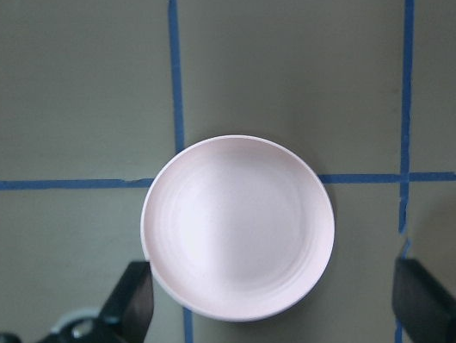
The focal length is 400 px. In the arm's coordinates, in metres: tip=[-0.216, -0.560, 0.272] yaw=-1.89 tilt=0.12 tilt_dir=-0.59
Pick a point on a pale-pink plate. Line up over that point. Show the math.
Pale-pink plate: pixel (238, 225)
Going straight down, the gripper lands at: (251, 187)
Gap right in the image ≈ -0.014 m
Gap up in the image ≈ -0.041 m
Image right, in the arm's axes = (cos(yaw), sin(yaw)) = (cos(-1.89), sin(-1.89)) = (-0.314, -0.949)
Image up, in the arm's axes = (-sin(yaw), cos(yaw)) = (0.949, -0.314)
Move = gap right · image right + gap up · image up = -0.014 · (-0.314, -0.949) + (-0.041) · (0.949, -0.314) = (-0.035, 0.026) m
Target = tip + move = (-0.216, -0.560) + (-0.035, 0.026) = (-0.251, -0.534) m
Distance to move = √((-0.035)² + 0.026²) = 0.044 m
Already lined up (within 0.02 m)? 0.044 ≥ 0.02, so no
